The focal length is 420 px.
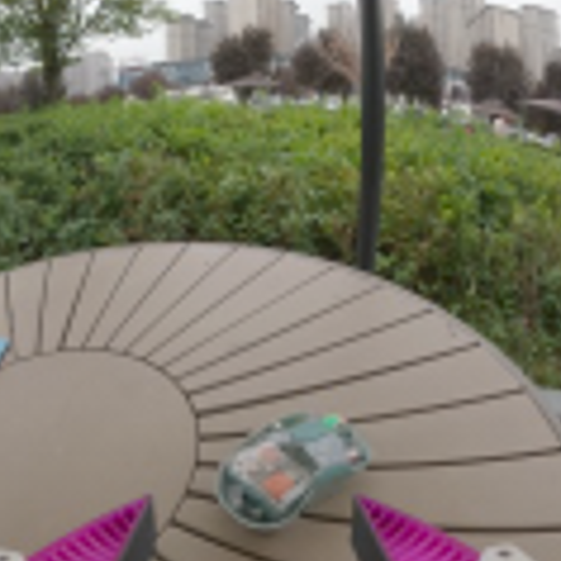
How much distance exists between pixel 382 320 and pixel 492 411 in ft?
0.495

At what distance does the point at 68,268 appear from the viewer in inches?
20.97

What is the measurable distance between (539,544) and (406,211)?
1.548 metres

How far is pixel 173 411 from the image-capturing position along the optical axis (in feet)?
0.931

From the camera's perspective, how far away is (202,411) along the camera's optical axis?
0.933ft

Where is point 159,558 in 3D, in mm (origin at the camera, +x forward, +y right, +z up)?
(178, -64, -145)

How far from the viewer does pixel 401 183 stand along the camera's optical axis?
1.604 meters

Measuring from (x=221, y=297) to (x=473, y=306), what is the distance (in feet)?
4.873

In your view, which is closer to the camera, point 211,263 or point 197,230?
point 211,263

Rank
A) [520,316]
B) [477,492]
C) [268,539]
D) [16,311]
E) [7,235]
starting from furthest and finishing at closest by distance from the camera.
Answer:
1. [7,235]
2. [520,316]
3. [16,311]
4. [477,492]
5. [268,539]

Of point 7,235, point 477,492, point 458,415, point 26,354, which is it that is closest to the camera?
point 477,492

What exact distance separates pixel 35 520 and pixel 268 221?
5.103 feet

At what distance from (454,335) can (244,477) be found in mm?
266

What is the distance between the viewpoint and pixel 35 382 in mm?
304

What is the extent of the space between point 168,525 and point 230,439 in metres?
0.076

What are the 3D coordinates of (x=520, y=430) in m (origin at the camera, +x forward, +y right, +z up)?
(0.265, 0.187, -0.106)

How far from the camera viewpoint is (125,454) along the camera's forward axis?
24.3cm

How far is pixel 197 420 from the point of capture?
276 millimetres

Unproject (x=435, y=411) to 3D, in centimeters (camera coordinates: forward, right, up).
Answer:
(28.8, 11.8, -9.5)

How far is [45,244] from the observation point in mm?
2078

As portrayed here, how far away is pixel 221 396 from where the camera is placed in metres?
0.299

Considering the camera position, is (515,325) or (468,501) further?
(515,325)

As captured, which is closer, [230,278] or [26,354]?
[26,354]
